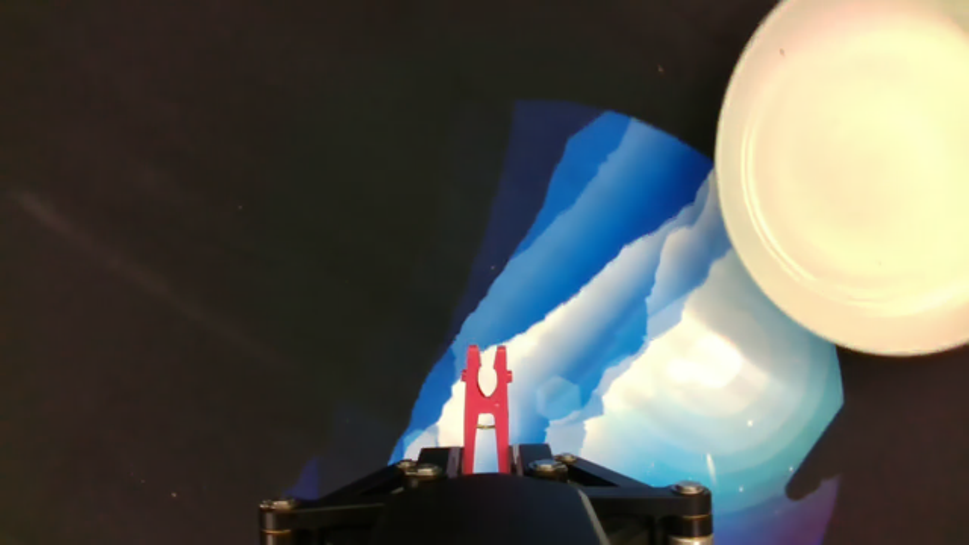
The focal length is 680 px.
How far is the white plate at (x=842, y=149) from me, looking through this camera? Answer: Around 14.7 inches.
